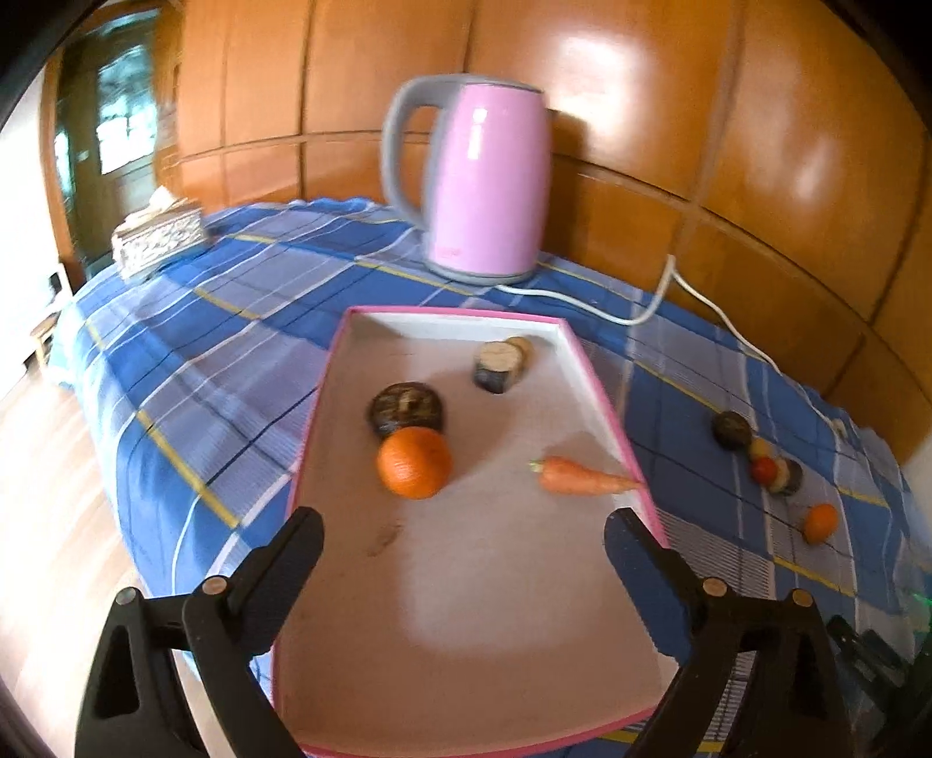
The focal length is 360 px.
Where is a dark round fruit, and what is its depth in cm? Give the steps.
Location: (406, 407)
Endpoints: (367, 415), (442, 404)
Apparent size = sqrt((442 - 367)**2 + (415 - 404)**2) = 76 px
Actual size ~ 4.7 cm
Depth = focal length * actual size / apparent size = 360 * 4.7 / 76 = 22.3 cm
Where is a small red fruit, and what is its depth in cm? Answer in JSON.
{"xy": [765, 468], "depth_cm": 23.2}
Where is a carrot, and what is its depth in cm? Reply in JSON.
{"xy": [583, 480], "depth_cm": 19.3}
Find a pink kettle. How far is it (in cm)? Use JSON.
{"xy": [487, 181], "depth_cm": 31.2}
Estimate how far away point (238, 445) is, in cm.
20.0
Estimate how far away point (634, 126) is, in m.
0.336
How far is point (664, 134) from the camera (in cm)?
32.3
